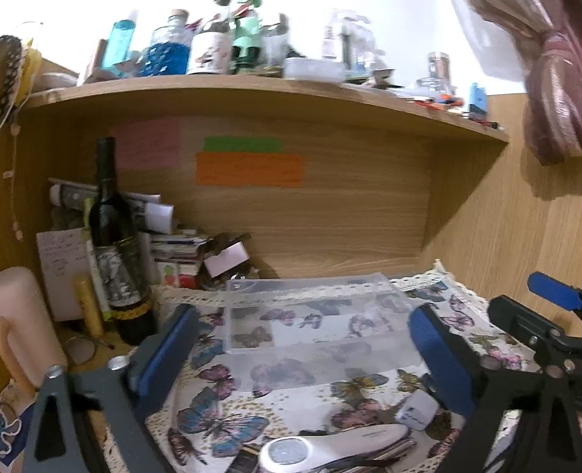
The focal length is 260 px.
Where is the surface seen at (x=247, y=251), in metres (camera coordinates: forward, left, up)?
(0.520, 0.087, -0.030)

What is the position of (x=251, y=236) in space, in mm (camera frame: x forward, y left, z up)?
(513, 77, 0)

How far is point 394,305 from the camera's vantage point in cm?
37.7

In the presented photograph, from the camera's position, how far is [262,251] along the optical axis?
0.527 metres

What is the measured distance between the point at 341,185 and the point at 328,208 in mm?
53

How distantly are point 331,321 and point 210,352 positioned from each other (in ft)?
0.661

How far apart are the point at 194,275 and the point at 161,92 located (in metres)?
0.277

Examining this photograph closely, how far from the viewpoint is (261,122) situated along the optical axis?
44.7cm

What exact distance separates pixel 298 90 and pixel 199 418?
36.5cm

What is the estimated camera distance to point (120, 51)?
0.256 meters

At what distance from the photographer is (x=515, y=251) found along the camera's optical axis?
33.1cm

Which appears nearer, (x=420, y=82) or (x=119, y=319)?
(x=119, y=319)

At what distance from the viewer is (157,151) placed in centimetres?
42.2

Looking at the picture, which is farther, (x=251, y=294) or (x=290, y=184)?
(x=290, y=184)

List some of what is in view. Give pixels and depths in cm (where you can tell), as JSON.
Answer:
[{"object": "white scale", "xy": [330, 445], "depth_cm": 17.4}, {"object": "clear box", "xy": [308, 312]}, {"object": "bottle", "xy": [119, 252], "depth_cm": 27.9}, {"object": "white cube", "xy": [416, 412], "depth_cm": 21.8}, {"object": "cloth", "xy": [237, 389], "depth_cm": 26.8}]

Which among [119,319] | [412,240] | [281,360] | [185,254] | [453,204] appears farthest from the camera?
[412,240]

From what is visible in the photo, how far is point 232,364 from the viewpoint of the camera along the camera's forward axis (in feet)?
0.811

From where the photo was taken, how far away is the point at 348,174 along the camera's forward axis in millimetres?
515
